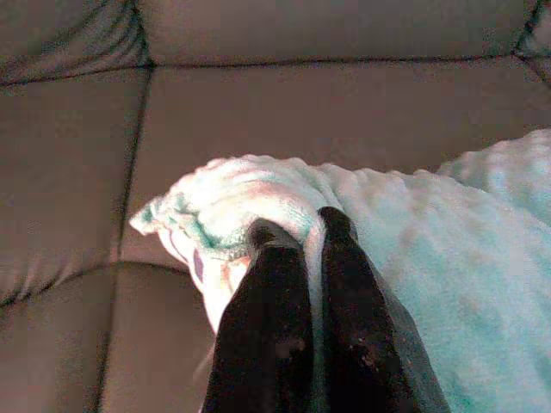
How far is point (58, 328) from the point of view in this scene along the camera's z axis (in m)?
0.290

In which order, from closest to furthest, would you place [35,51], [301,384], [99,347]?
[301,384] < [99,347] < [35,51]

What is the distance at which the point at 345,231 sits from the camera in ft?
0.286

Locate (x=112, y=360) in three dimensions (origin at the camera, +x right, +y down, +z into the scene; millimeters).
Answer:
(-131, 122, 276)

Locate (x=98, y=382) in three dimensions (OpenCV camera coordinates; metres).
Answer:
(-0.138, 0.136, 0.269)

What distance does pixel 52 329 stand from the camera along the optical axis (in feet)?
0.951

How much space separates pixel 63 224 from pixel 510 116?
0.508m

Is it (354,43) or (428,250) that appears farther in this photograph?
(354,43)

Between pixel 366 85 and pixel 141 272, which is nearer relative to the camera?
pixel 141 272

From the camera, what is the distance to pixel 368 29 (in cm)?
43.3

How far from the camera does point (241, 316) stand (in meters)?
0.064

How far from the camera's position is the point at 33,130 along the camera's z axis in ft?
1.276

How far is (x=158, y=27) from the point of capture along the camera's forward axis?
1.420ft

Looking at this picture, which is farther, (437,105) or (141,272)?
(437,105)

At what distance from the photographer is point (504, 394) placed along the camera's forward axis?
7.8 centimetres

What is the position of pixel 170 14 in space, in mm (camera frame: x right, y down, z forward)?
(-129, -233, 419)

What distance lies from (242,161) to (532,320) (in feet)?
0.350

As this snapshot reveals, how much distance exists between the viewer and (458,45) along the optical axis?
1.518 ft

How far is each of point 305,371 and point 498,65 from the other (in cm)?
55.8

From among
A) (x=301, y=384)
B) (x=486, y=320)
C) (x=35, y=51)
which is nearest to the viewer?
(x=301, y=384)

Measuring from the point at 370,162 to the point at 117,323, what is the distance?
0.938 ft

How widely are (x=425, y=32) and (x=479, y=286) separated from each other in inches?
17.60

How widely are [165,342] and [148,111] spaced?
0.888 ft
